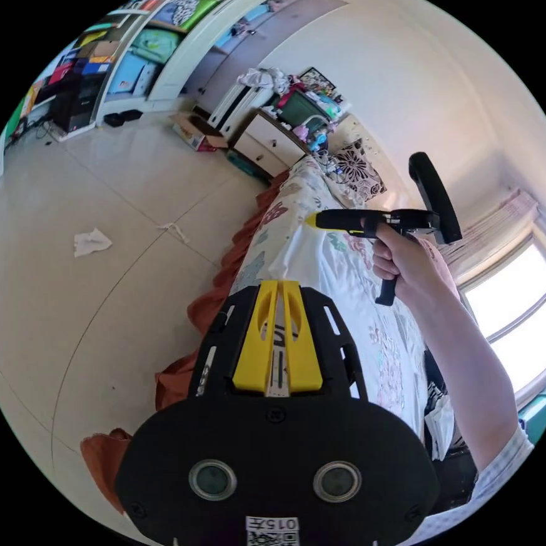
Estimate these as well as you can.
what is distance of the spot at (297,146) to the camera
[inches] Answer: Its depth is about 43.3in.
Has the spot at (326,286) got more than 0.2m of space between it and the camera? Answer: Yes
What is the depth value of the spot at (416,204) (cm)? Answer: It's about 159.6cm away.
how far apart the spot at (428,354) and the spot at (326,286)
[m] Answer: Just about 0.944m.
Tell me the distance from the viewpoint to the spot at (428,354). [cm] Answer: About 66.3cm.
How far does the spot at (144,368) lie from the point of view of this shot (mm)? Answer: It's about 376mm away.
